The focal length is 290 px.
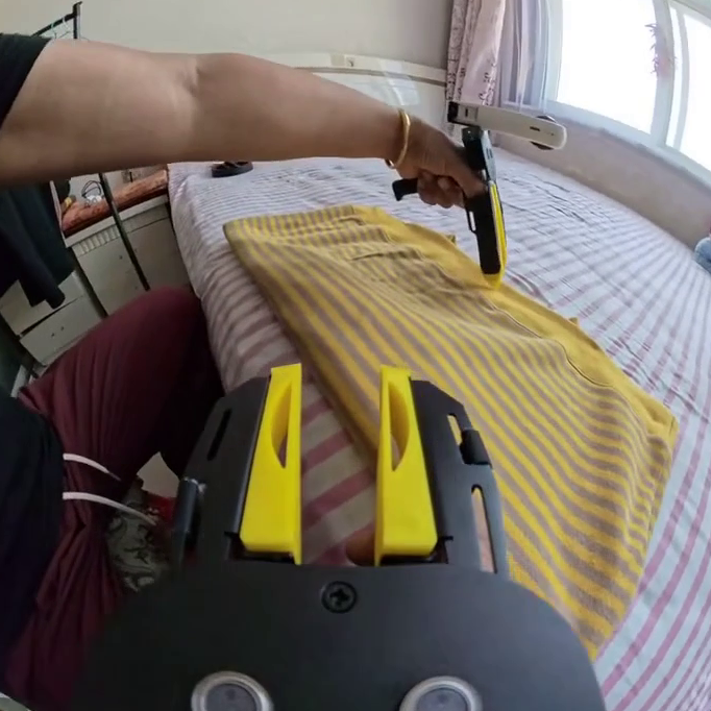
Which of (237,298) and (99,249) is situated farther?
(99,249)

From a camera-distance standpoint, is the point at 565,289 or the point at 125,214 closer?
the point at 565,289

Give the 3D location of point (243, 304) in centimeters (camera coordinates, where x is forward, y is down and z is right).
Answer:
(50.5, -9.4, -20.4)

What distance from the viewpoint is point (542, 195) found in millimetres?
1198

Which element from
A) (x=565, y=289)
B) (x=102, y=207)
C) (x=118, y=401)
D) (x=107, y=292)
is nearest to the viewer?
(x=118, y=401)

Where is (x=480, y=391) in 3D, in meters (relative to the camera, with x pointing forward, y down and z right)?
(0.314, 0.040, 0.142)

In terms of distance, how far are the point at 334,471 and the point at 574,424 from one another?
30.6 centimetres

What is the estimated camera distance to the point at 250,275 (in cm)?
50.9

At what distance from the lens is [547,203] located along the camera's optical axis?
1.100 m

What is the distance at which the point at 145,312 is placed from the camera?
548mm

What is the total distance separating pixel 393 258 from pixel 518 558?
0.541 m

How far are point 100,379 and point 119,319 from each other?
0.494 ft

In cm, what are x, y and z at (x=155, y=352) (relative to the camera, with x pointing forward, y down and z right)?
(53.5, -1.0, -42.6)

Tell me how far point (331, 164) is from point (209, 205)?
76.8 cm

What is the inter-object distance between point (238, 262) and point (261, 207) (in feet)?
1.344

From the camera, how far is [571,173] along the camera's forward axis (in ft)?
6.150

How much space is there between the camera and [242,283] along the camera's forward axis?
1.803ft

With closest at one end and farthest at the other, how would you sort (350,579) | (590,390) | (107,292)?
(350,579), (590,390), (107,292)

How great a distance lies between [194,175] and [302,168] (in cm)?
64.1

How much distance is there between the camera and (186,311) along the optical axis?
603mm

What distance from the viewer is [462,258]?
1.954 feet

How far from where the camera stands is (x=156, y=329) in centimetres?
54.4

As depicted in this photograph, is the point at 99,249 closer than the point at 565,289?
No
